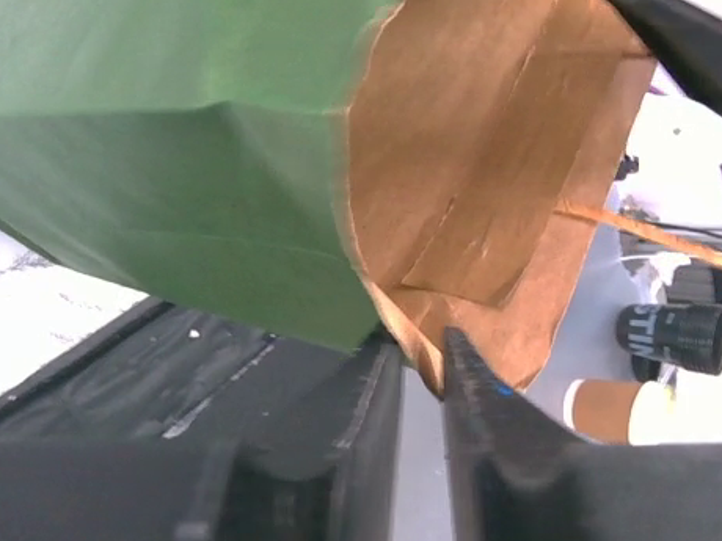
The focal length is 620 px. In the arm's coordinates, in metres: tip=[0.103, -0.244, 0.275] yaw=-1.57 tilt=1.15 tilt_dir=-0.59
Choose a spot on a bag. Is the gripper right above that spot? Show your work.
Bag: pixel (369, 174)
Where the gripper would land: (39, 291)
Offset right in the picture: about 0.052 m
Offset up in the picture: about 0.050 m
Picture right, in the arm's axes = (cos(yaw), sin(yaw)) = (cos(-1.57), sin(-1.57)) = (0.001, -1.000)
Picture up, in the arm's axes = (-sin(yaw), cos(yaw)) = (1.000, 0.001)
Move = offset right * picture right + offset up * picture up = 0.052 * (0.001, -1.000) + 0.050 * (1.000, 0.001) = (0.050, -0.052) m
New position = tip + move = (0.103, -0.244) + (0.050, -0.052) = (0.153, -0.296) m
Length of the move = sqrt(0.050^2 + (-0.052)^2) = 0.072 m
Lined up (within 0.02 m)? 0.072 >= 0.02, so no
